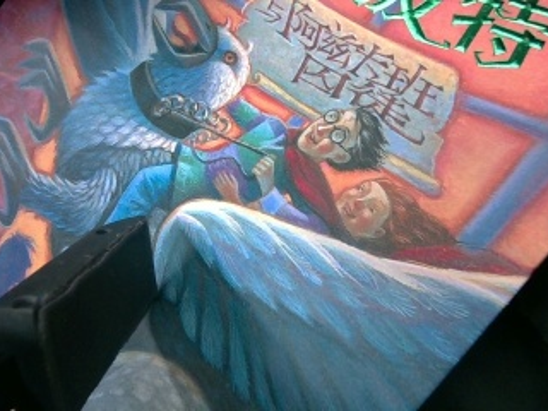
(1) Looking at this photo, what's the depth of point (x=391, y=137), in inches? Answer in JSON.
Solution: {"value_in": 3.1}
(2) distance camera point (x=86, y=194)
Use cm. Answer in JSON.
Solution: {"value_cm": 10.7}
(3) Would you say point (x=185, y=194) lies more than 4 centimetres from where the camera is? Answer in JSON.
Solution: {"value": true}
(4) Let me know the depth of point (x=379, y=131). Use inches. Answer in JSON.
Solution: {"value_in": 3.1}
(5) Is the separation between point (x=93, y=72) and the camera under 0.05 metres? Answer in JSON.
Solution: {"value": false}
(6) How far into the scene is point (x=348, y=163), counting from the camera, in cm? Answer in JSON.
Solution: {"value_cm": 8.0}
